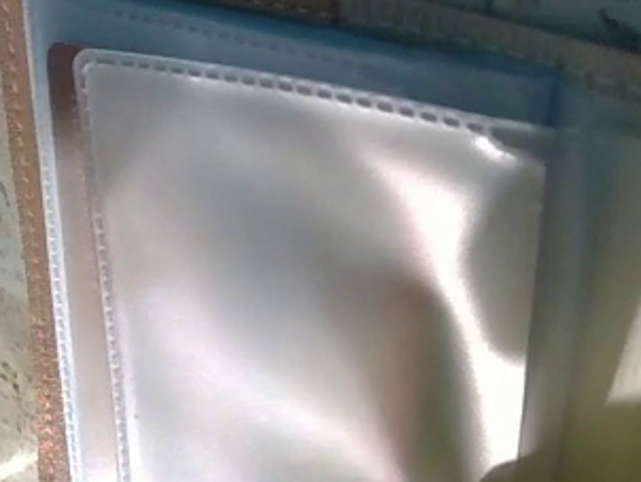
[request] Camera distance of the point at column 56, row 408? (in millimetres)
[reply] 157 millimetres.
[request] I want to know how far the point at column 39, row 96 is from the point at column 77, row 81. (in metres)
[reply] 0.011 metres.
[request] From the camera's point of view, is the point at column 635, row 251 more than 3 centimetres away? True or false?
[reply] True.
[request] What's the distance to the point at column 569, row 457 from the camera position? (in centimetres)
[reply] 8.4 centimetres.
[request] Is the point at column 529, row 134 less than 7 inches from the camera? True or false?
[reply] True.
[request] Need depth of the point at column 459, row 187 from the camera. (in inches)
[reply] 3.2 inches.
